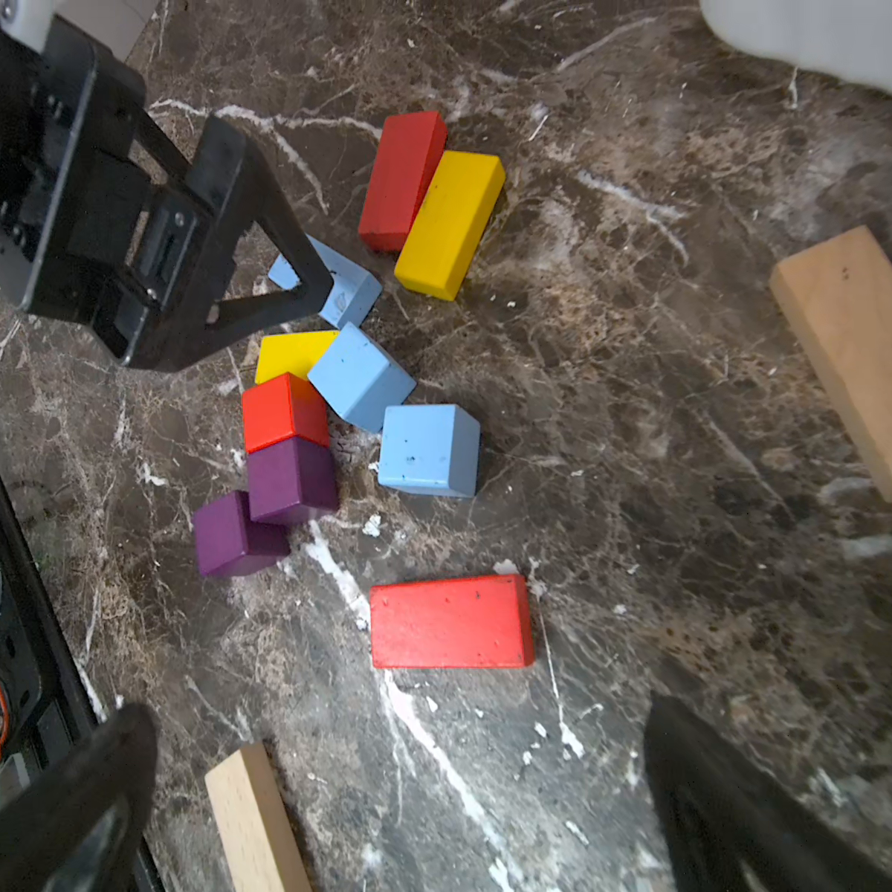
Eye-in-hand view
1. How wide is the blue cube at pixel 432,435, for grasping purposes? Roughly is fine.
0.04 metres
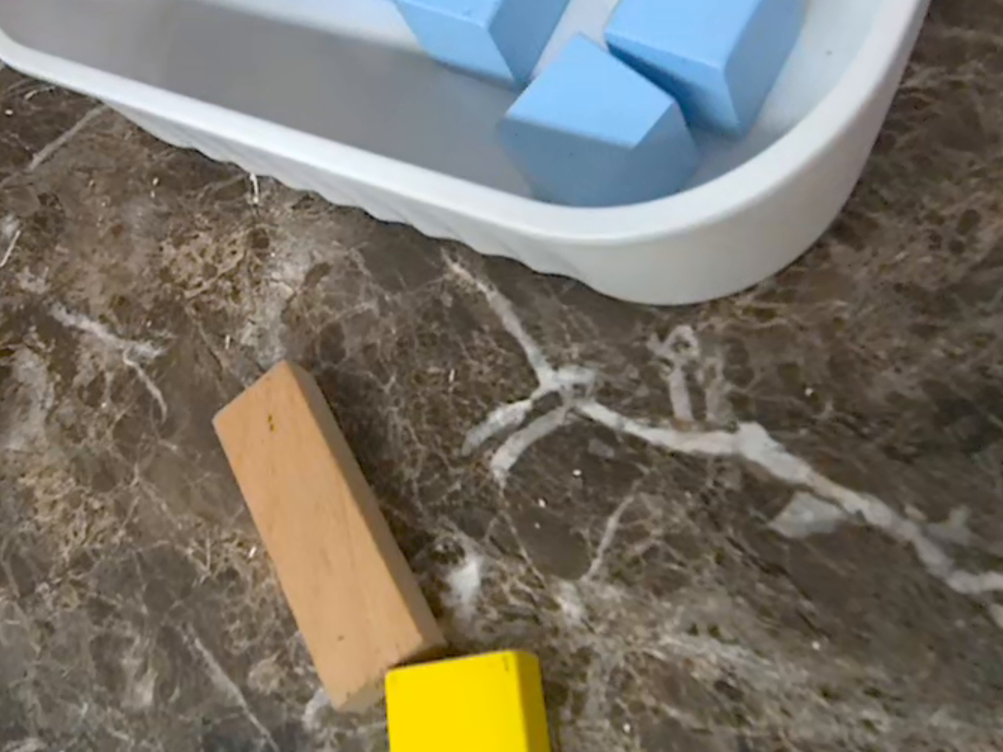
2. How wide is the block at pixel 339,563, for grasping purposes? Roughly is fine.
0.03 metres
